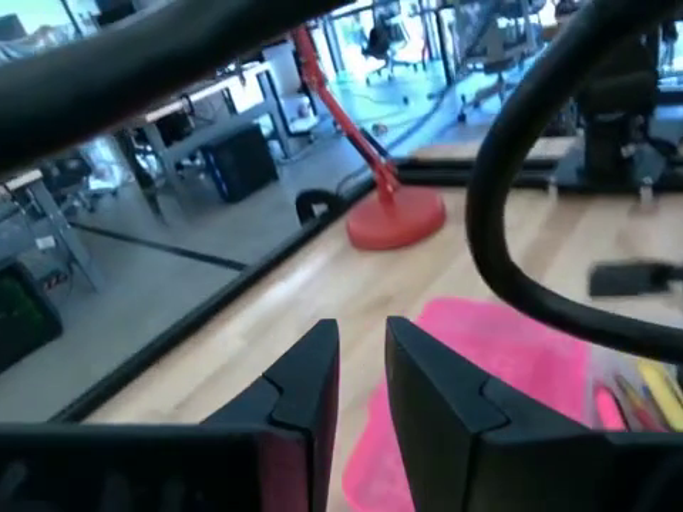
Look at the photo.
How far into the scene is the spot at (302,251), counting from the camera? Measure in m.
0.743

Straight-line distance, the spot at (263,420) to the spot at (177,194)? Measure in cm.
442.9

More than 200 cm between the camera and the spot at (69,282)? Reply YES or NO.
YES

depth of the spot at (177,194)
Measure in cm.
418.3

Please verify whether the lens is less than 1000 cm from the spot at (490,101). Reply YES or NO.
YES

